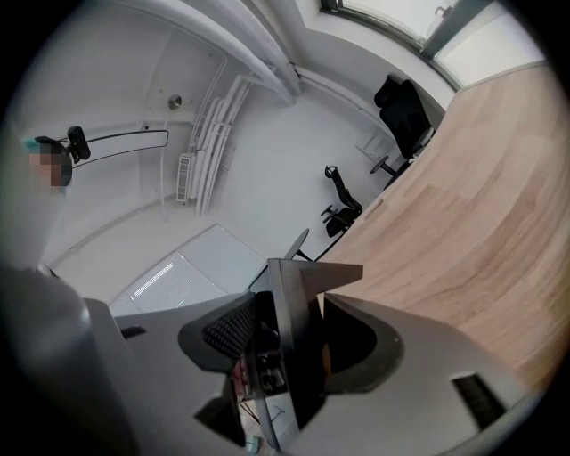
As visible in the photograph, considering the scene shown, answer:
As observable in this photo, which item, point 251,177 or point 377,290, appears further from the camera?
point 251,177

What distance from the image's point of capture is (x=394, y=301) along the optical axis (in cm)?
19.3

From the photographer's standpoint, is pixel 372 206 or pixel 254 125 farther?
pixel 254 125

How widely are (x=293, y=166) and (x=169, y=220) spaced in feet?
8.613

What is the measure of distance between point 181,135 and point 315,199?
2.669 m

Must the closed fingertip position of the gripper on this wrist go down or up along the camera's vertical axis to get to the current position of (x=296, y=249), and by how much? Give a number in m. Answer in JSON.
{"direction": "down", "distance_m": 0.239}

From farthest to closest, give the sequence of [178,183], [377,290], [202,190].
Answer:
1. [202,190]
2. [178,183]
3. [377,290]

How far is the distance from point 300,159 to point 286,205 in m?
0.820

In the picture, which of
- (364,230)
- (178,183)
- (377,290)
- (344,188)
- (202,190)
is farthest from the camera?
(202,190)

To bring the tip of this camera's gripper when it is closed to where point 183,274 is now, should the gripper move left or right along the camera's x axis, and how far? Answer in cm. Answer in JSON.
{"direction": "left", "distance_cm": 168.6}

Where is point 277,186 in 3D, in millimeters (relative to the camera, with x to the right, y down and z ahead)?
(-171, -740, 2324)

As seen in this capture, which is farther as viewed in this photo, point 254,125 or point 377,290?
point 254,125

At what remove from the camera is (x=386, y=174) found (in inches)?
65.49

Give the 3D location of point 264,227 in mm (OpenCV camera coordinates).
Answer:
(-456, -16, 2755)

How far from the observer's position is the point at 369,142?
60.57 inches

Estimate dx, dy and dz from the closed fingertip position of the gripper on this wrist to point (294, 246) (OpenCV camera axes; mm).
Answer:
(123, 232, 2020)

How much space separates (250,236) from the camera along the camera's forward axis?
2981 millimetres

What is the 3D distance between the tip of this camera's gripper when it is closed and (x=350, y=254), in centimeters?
43.0

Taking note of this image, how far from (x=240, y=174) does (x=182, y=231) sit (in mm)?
1609

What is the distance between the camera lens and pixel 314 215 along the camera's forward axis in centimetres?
231.8

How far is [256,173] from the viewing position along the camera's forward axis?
2.343 metres

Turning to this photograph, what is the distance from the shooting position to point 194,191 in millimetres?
2254

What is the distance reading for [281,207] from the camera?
246.4cm

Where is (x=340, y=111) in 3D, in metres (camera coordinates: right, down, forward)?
(0.770, -1.678, 1.506)

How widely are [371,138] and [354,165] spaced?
46.8 centimetres

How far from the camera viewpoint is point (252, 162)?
227.7 cm

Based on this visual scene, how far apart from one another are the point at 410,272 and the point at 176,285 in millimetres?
2555
